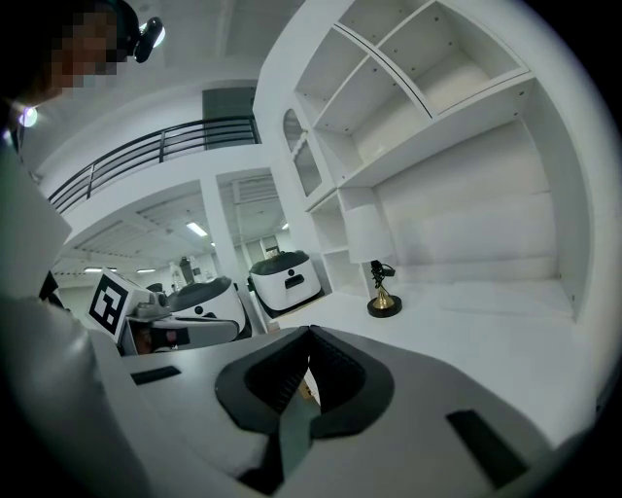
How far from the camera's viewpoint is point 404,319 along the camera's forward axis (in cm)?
40.1

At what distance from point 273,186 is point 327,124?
7.842 feet

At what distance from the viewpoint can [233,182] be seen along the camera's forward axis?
206.0cm

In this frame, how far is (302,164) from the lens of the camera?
0.72 m

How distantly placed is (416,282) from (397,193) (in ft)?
1.41

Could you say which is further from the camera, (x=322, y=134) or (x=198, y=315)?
(x=198, y=315)

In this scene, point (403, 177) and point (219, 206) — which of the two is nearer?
point (403, 177)

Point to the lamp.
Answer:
(374, 260)

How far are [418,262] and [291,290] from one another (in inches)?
34.47

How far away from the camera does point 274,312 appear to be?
1.07 metres

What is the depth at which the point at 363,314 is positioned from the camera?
52.3 cm

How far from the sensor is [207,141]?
1784 millimetres

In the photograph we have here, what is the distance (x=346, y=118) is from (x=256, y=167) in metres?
1.71

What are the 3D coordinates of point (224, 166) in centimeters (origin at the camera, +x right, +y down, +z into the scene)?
(-118.3, -113.7, 167.4)

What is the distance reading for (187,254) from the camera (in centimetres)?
330.1

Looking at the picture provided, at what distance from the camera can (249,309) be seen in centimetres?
160.1

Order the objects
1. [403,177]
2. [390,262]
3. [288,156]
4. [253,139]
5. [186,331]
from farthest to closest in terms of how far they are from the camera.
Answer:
1. [253,139]
2. [288,156]
3. [390,262]
4. [403,177]
5. [186,331]

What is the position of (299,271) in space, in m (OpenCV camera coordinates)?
(-0.097, 0.174, 1.170)
